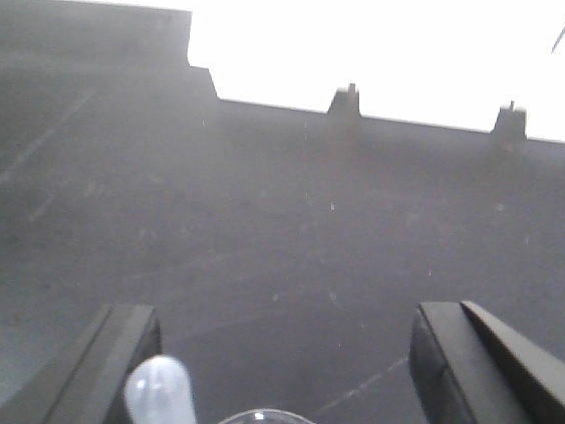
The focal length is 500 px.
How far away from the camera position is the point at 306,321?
13.45 inches

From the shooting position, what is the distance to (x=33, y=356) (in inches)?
13.28

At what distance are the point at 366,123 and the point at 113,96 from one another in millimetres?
286

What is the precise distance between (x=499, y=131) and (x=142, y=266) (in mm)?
348

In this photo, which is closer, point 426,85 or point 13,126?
point 426,85

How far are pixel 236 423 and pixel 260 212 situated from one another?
0.229 m

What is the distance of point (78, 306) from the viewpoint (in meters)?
0.363

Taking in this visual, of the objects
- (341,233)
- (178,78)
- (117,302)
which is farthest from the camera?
(178,78)

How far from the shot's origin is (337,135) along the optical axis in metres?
0.487

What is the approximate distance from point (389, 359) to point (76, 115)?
1.371ft

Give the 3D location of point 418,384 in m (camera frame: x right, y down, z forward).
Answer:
(0.033, 0.042, 0.121)

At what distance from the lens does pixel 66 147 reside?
0.502 metres

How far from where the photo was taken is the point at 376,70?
45.1 cm

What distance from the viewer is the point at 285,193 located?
0.433 metres

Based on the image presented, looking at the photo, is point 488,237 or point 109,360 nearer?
point 109,360

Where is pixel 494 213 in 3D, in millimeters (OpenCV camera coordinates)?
(170, 1, 400)

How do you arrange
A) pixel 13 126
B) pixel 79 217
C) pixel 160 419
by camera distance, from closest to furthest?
pixel 160 419
pixel 79 217
pixel 13 126

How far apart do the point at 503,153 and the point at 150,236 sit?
1.049 ft

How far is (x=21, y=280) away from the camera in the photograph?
0.384 m

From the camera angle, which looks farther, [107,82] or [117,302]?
[107,82]

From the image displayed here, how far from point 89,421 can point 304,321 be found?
27.4 cm

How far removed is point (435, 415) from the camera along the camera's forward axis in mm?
109

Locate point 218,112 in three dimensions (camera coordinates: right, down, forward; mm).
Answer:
(-68, -106, 530)
